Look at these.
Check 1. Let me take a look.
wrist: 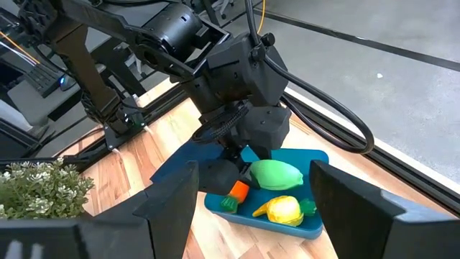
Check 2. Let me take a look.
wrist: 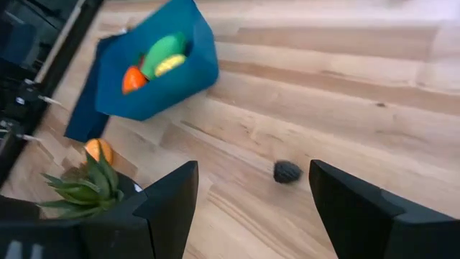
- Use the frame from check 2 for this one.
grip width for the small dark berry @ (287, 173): 2.8 centimeters
